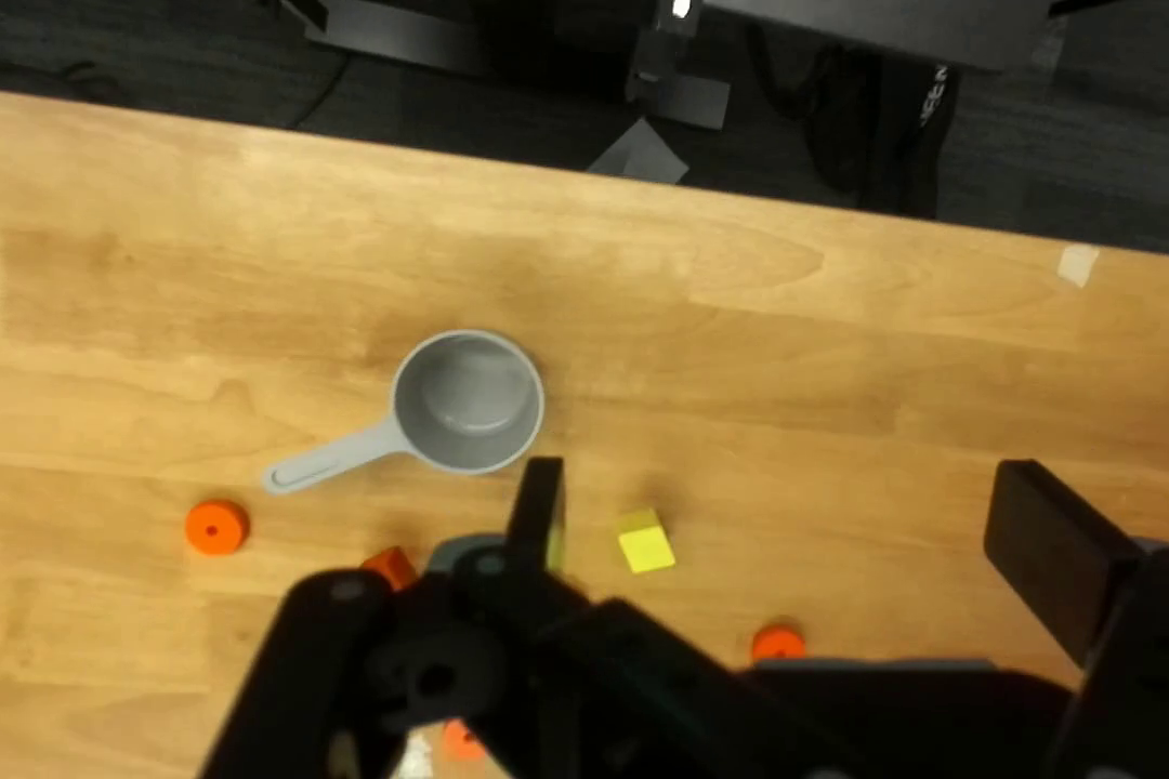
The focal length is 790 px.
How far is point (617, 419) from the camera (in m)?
0.522
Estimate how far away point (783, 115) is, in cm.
117.8
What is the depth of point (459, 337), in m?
0.460
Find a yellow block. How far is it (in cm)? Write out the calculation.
Location: (645, 541)
Opposite edges: (631, 512), (655, 570)
Span in pixels = √((655 - 631)² + (570 - 512)²) = 63 px
Real span ≈ 4.0 cm
Distance from the camera = focal length · real span / span in pixels = 790 · 4.0 / 63 = 50.2 cm
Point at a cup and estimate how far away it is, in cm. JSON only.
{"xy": [469, 391], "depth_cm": 50.8}
